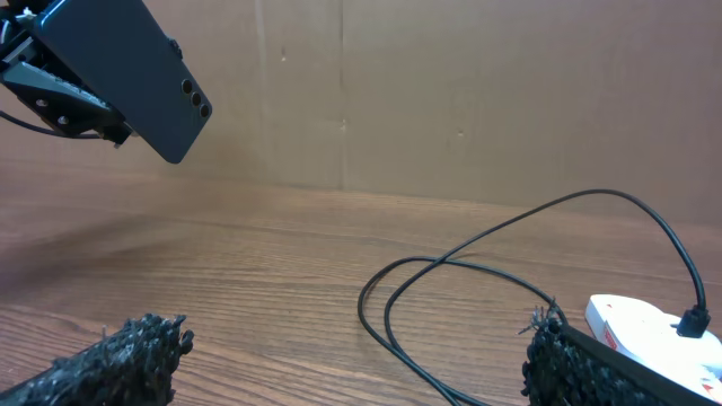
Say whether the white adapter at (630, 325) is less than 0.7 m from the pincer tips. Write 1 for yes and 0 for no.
1

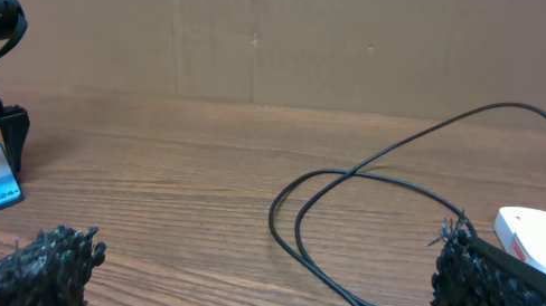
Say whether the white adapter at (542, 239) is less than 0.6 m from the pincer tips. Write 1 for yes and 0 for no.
1

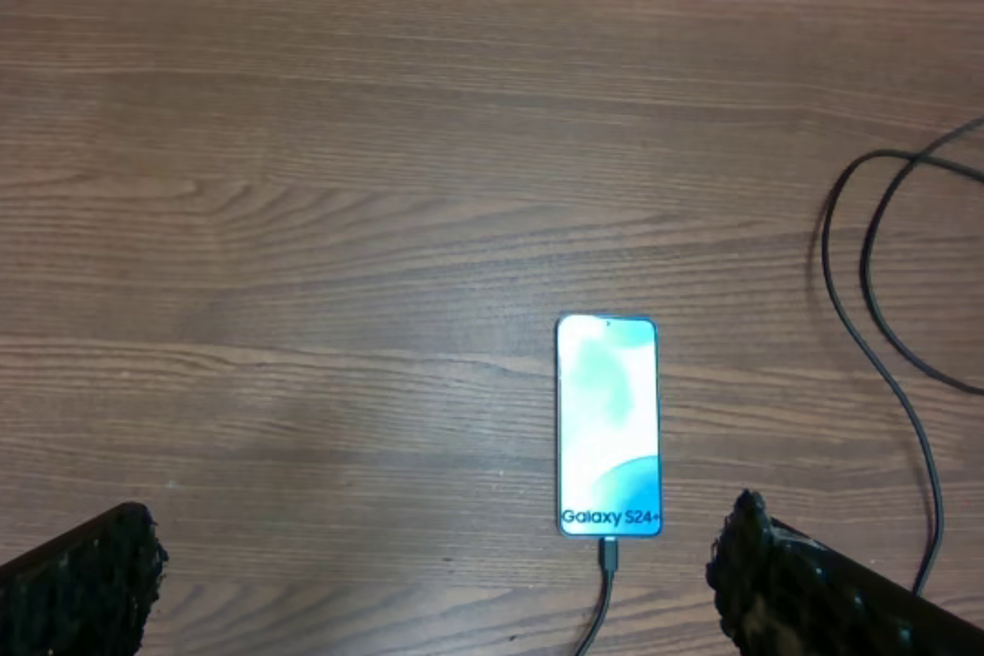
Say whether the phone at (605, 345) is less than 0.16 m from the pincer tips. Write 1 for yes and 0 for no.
0

